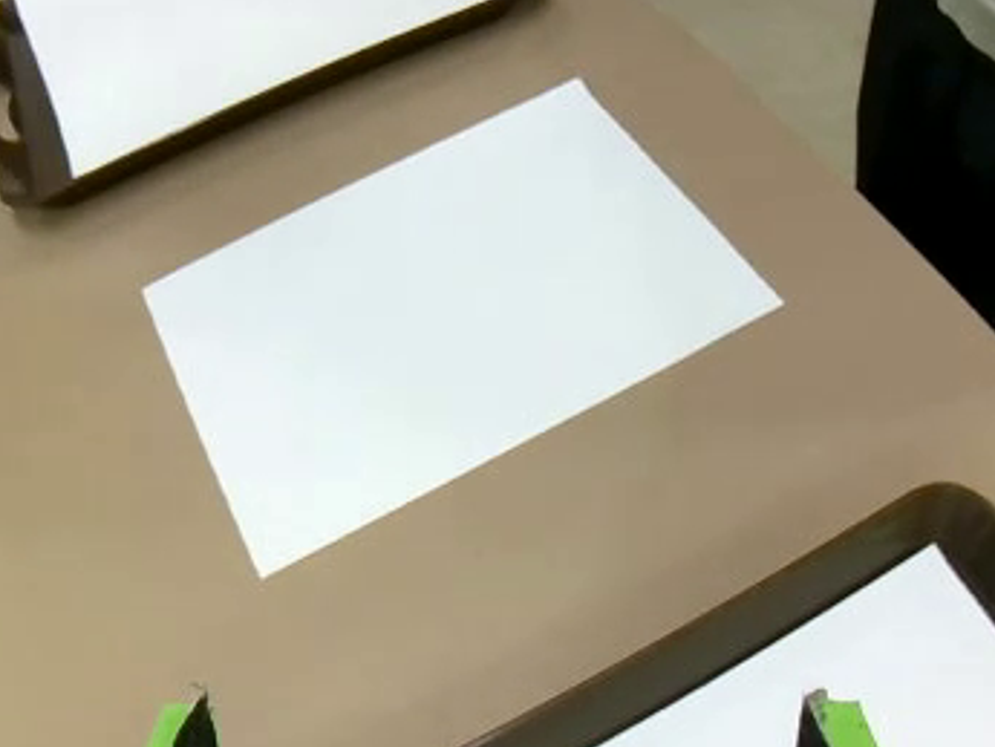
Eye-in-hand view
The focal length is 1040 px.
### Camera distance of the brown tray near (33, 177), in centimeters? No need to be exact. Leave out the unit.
64

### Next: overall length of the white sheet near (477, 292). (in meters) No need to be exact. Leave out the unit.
0.29

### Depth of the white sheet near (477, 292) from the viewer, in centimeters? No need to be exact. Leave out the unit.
55

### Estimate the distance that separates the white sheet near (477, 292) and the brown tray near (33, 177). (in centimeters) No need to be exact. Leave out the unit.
34

